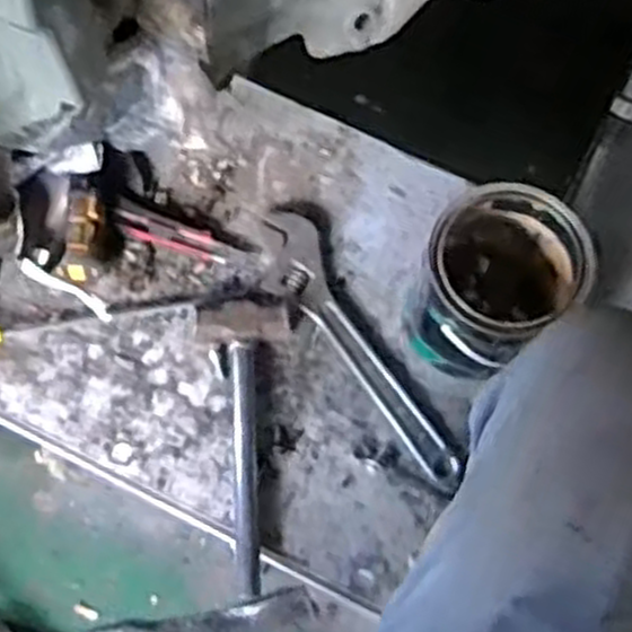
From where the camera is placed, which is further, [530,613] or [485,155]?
[485,155]

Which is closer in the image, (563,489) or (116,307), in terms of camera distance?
(563,489)

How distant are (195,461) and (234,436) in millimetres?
50

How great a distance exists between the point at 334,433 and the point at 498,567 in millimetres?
452

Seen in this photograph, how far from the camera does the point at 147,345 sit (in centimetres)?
99.0

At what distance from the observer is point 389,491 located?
955 mm

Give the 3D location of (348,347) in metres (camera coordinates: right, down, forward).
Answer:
(0.035, 0.035, 0.996)

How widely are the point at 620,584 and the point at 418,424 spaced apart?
470 millimetres

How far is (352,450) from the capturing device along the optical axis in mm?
968

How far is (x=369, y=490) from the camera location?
3.134 ft

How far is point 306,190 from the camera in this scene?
1.070 metres

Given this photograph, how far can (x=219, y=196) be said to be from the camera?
1.069m

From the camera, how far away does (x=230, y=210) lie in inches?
41.60

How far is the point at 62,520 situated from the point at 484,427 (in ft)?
3.299

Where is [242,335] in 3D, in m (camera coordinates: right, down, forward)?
(-0.079, 0.022, 0.951)

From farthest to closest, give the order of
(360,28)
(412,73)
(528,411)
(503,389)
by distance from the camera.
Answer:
(412,73), (360,28), (503,389), (528,411)

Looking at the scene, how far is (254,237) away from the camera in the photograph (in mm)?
1031

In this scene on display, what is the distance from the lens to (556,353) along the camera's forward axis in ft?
1.830

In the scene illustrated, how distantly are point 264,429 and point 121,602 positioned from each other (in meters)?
0.609

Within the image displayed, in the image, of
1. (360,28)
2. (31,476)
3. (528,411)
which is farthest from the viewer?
(31,476)

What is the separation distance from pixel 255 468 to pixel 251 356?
0.122 metres

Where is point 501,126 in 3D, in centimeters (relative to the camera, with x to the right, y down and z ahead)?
(33.5, -33.9, 171.3)
